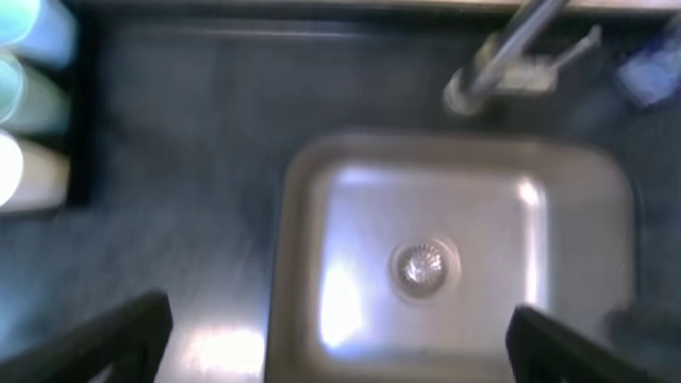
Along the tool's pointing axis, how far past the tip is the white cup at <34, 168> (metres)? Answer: 0.257 metres
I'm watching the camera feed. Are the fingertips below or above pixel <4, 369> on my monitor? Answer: above
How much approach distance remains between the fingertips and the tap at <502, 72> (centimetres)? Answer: 30.2 centimetres
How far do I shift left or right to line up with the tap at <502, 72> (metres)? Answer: 0.160 metres to the right
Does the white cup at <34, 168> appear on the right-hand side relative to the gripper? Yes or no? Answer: no
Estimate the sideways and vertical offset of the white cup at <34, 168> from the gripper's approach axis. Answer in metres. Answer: 0.324 metres to the left; 0.071 metres down
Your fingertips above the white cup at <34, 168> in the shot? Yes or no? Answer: no
